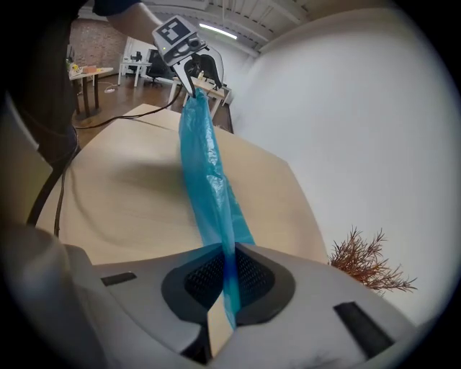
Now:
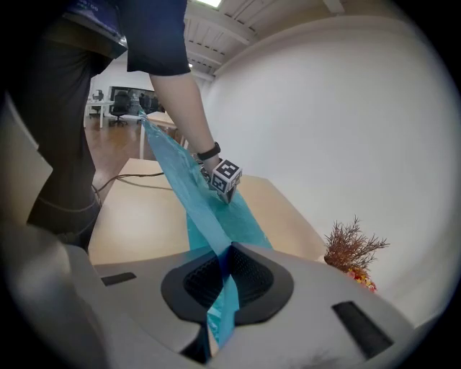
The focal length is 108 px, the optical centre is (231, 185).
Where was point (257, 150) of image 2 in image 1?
[285, 131]
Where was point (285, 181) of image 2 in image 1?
[306, 171]
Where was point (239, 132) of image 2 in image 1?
[271, 111]
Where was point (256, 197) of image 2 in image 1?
[263, 173]
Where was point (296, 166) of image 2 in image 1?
[323, 157]
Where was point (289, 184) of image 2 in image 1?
[310, 175]
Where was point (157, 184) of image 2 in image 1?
[157, 126]
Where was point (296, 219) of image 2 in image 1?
[304, 215]
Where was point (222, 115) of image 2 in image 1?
[258, 93]
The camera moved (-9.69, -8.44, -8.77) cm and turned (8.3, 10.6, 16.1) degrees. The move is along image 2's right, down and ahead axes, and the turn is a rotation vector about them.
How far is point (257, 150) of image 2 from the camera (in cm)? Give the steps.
Match in image 1: (285, 131)
Lens distortion: too large to triangulate
Depth by eye: about 116.1 cm
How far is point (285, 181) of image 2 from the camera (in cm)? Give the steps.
Match in image 1: (306, 171)
Lens distortion: too large to triangulate
Depth by eye: about 84.4 cm
